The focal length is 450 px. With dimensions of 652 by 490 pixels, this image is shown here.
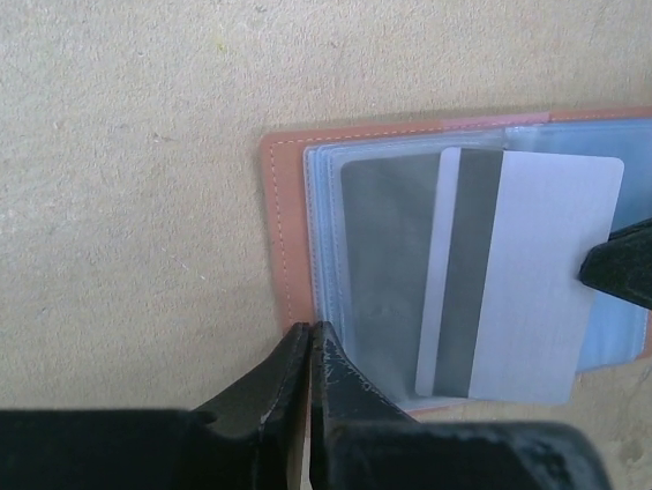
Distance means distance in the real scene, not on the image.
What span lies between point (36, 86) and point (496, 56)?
14.7cm

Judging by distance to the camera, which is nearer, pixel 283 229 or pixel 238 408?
pixel 238 408

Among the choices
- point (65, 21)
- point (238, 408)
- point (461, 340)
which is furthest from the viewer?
point (461, 340)

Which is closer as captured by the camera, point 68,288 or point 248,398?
point 248,398

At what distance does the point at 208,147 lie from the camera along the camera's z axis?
0.140m

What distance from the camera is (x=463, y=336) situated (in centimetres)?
15.1

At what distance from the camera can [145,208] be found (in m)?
0.139

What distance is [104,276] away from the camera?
0.454 feet

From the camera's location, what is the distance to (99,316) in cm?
13.9

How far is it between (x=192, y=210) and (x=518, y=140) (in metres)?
0.112

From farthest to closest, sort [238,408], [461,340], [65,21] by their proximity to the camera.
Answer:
1. [461,340]
2. [65,21]
3. [238,408]

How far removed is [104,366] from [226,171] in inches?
2.86

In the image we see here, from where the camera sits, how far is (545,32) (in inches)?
6.34

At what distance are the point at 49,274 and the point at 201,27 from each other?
0.285ft

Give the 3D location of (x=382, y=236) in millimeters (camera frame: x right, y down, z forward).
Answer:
(19, -3, 147)

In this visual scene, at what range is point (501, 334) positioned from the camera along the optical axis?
148 millimetres

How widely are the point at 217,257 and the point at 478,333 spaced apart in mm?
90

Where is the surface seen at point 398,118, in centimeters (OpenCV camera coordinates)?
(2.5, -4.3, 15.3)

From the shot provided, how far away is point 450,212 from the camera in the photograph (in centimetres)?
14.4

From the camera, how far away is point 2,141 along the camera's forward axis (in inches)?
5.04

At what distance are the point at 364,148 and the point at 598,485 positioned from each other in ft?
0.402

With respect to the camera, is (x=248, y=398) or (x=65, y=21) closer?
(x=248, y=398)

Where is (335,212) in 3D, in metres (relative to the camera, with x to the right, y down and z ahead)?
(0.003, -0.010, 0.145)
